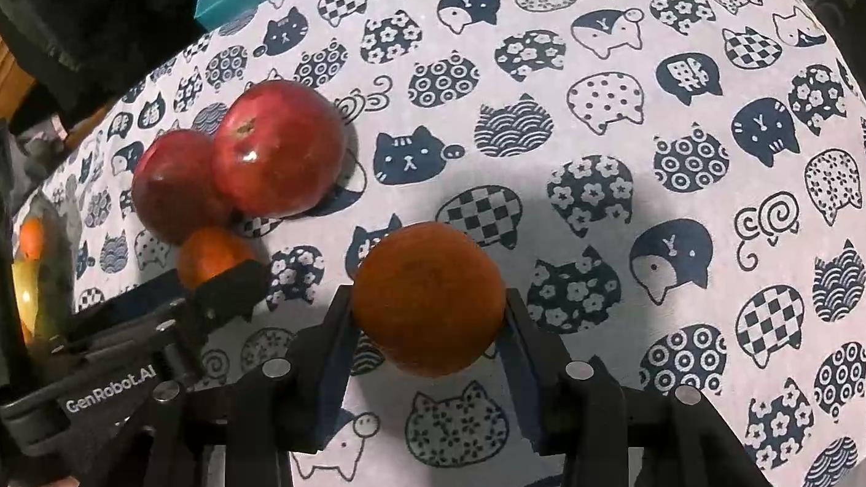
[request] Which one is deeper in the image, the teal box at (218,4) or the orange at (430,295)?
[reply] In terms of distance to the camera, between the orange at (430,295) and the teal box at (218,4) the larger belongs to the teal box.
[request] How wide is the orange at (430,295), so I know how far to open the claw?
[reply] The estimated width of the orange at (430,295) is 3.9 cm.
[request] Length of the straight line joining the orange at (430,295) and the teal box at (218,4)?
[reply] Between the orange at (430,295) and the teal box at (218,4), the distance is 43.6 cm.
